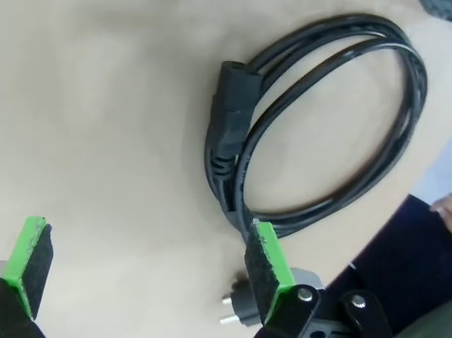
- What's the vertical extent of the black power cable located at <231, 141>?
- Roughly 1.2 in
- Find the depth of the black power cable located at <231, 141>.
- Roughly 6.8 in
